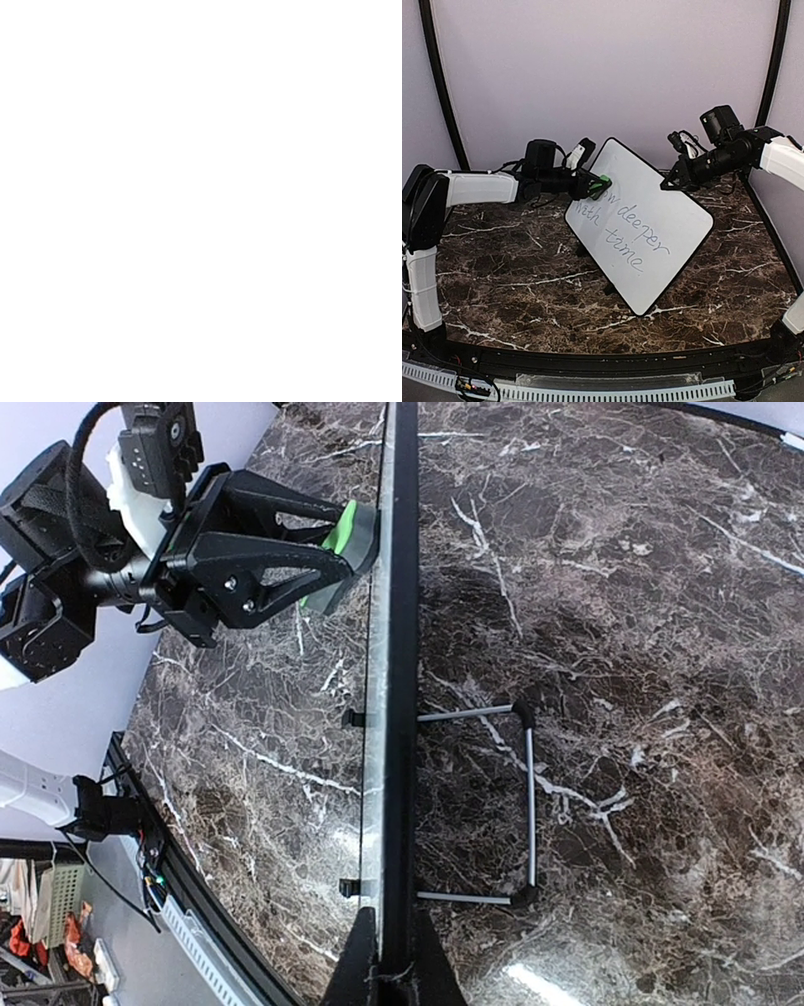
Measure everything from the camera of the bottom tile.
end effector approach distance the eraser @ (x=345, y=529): 15.6 centimetres
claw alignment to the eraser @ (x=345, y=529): 2.3 centimetres to the left; 8.0 centimetres up
